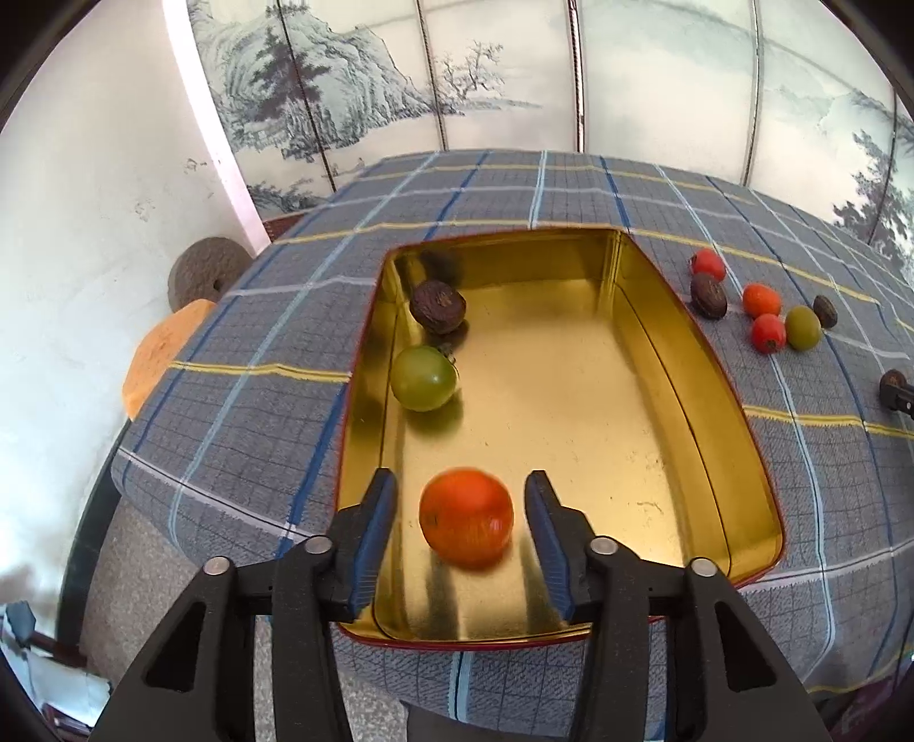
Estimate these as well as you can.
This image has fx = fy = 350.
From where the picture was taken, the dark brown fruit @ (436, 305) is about 9 in away.
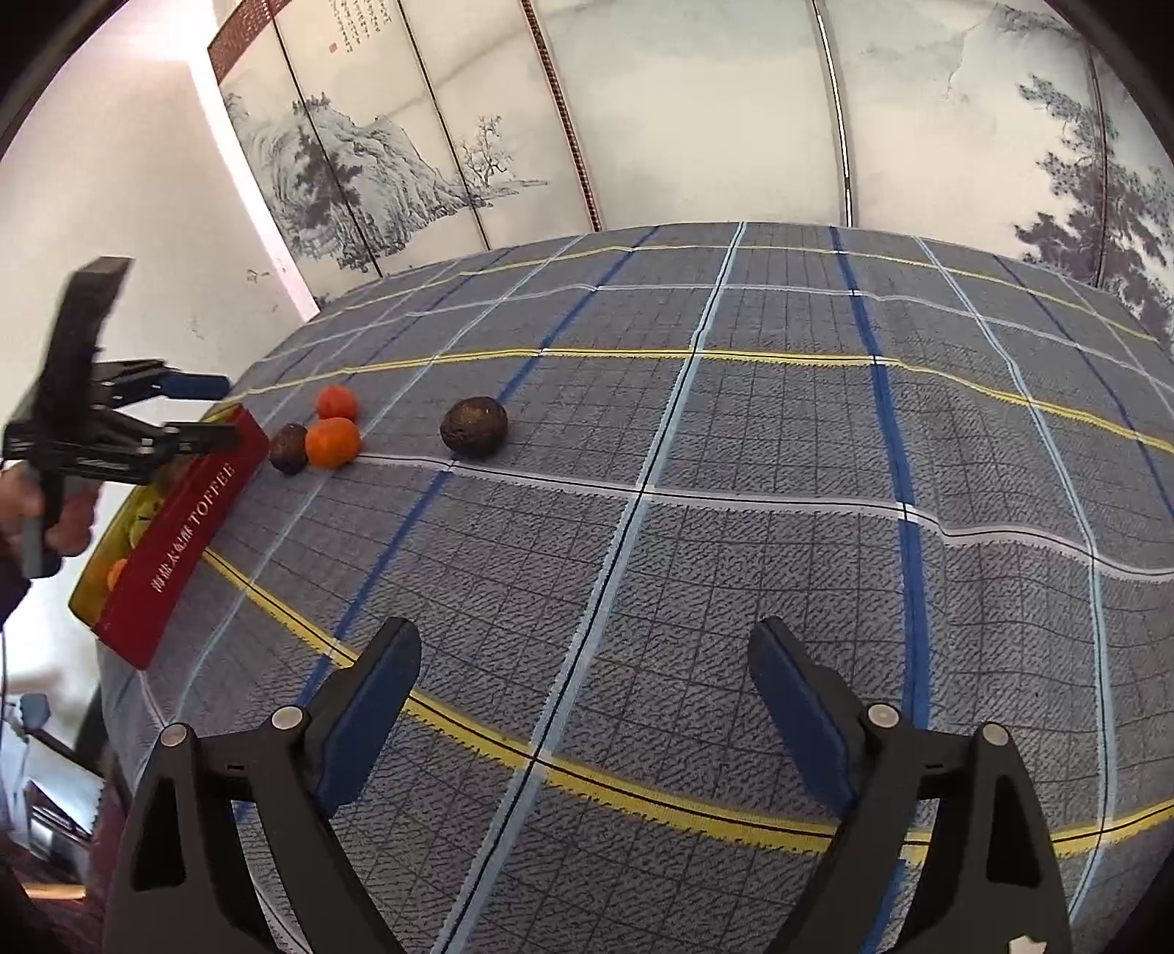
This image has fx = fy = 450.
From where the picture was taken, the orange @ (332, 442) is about 10 in away.
